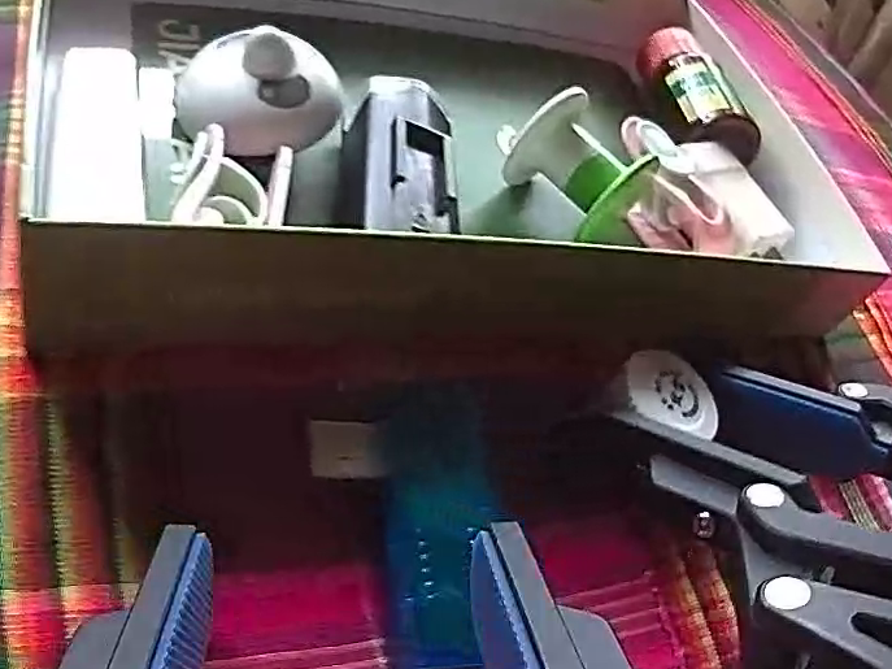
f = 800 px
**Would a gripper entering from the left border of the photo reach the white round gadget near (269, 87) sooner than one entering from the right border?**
Yes

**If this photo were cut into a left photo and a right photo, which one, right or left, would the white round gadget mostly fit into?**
Left

